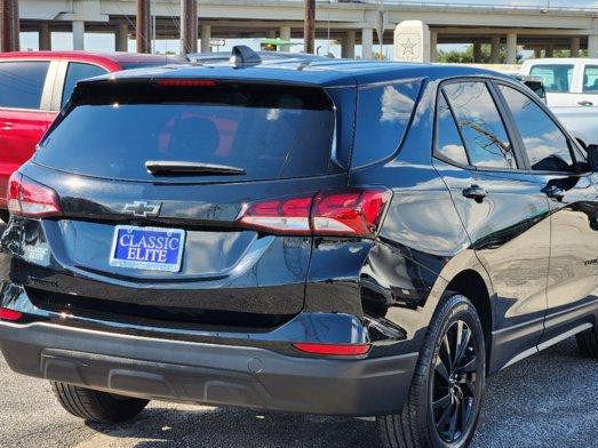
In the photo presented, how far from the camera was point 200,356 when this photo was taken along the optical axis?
4185 millimetres

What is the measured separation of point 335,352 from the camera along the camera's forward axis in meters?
4.12

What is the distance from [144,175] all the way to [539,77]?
49.9 feet

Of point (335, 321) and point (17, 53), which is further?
point (17, 53)

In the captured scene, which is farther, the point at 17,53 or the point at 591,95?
the point at 591,95

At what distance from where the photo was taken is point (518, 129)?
5.82 meters

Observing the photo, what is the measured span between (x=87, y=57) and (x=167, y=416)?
6808mm

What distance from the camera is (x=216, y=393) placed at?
4217 mm

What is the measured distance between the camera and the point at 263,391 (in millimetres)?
4182

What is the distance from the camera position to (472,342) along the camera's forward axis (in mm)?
4937

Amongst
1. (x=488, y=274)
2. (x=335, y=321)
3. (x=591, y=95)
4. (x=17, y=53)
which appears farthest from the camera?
(x=591, y=95)

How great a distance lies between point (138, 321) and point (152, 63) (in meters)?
7.58

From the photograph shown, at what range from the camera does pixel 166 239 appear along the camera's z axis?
168 inches

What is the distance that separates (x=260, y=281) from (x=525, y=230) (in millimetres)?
1822

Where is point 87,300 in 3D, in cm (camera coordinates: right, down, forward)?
(-82, 29, 443)

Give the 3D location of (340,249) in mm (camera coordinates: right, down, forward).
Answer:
(150, 94, 4138)

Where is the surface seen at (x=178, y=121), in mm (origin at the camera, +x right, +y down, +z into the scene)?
(-471, -402, 4488)

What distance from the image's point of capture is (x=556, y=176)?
5.98 meters

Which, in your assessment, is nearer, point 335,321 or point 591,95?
point 335,321

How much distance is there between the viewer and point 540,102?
6174 mm

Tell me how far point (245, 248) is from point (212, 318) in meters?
0.29

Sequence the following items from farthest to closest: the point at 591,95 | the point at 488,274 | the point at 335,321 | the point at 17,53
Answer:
the point at 591,95 → the point at 17,53 → the point at 488,274 → the point at 335,321

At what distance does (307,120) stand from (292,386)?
3.34 ft
